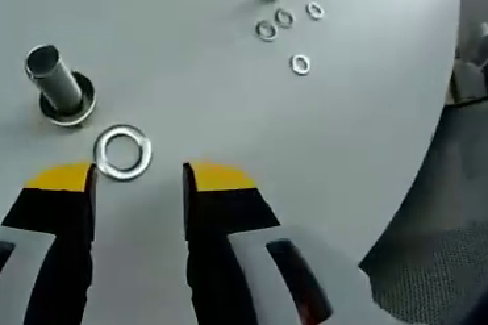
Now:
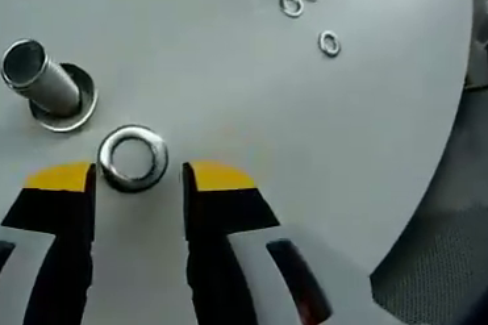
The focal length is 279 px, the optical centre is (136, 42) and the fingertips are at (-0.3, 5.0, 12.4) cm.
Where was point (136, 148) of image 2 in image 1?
[126, 144]
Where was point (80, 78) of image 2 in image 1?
[82, 82]
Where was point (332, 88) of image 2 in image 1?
[301, 104]
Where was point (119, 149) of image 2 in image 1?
[111, 144]
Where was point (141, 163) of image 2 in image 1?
[129, 157]
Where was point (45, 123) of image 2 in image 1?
[51, 118]
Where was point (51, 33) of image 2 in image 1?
[60, 41]
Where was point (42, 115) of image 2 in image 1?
[50, 111]
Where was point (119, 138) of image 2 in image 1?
[112, 135]
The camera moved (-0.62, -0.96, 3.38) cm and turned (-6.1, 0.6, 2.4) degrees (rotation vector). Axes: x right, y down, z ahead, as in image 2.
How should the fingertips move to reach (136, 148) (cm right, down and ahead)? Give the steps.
In image 1: (126, 144)
Lens distortion: small
Corrected for the turn = (126, 144) rotated by (6.1, -0.6, -2.4) degrees = (127, 112)
Parallax in y = 112 - 148 = -36 px
Pixels from centre = 112 - 42 = 70 px
Depth = (focal length * move down - pixels from centre * move ahead) / parallax = (279 * (-0.96) - 70 * 3.38) / (-36) = (-267.84 - 236.6) / (-36) = -504.44 / (-36) = 14.0 cm
Right of the camera ≈ 0.0 cm
Down from the camera ≈ 5.6 cm
From the fingertips = (right, down, depth) - fingertips = (0.0, 5.6, 14.0) - (-0.3, 5.0, 12.4) = (0.3, 0.6, 1.6) cm
Between the fingers? no
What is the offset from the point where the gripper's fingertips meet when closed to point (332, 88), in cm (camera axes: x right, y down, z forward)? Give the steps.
In image 1: (301, 104)
Lens distortion: too large to triangulate
Depth ≈ 14.9 cm
Right of the camera ≈ 12.9 cm
Down from the camera ≈ 3.0 cm
From the fingertips = (right, down, depth) - fingertips = (12.9, 3.0, 14.9) - (-0.3, 5.0, 12.4) = (13.2, -2.0, 2.5) cm
Between the fingers? no
